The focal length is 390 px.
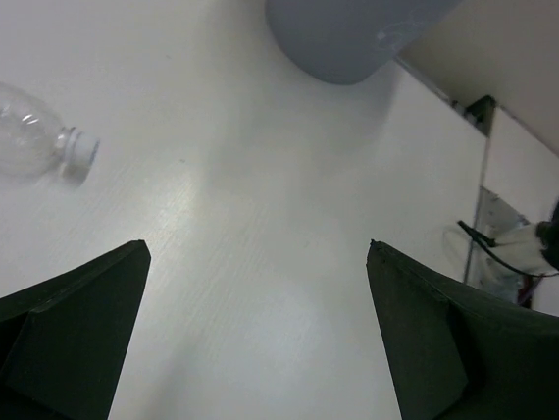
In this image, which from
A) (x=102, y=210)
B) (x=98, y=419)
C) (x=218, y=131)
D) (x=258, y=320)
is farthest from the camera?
(x=218, y=131)

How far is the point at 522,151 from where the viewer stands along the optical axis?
693 mm

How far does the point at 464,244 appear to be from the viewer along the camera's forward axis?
1.824 feet

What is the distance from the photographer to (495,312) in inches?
3.08

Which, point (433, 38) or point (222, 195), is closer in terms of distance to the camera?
point (222, 195)

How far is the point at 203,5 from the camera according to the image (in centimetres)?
48.1

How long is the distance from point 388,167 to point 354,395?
0.295 meters

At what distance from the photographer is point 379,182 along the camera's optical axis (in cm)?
52.0

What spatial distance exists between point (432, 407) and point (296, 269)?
0.331 m

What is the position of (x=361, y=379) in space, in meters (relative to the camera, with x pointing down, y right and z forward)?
(0.181, 0.088, 0.416)

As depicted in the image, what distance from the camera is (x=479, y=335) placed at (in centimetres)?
7.1

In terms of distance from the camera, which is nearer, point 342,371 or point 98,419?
point 98,419

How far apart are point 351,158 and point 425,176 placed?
13.1cm

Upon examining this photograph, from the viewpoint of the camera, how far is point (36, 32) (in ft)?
1.223

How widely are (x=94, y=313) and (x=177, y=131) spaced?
1.082 ft

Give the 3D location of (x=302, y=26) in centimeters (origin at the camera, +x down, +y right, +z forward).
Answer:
(-22.9, 2.9, 47.2)

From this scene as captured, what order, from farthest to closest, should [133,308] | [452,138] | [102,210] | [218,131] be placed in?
1. [452,138]
2. [218,131]
3. [102,210]
4. [133,308]

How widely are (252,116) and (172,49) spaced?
0.120m

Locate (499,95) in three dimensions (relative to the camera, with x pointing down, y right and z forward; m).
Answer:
(-0.205, 0.394, 0.686)

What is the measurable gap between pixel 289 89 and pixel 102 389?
0.447 metres

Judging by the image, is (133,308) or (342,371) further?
(342,371)

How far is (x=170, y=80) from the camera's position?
426mm

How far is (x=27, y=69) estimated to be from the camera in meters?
0.358
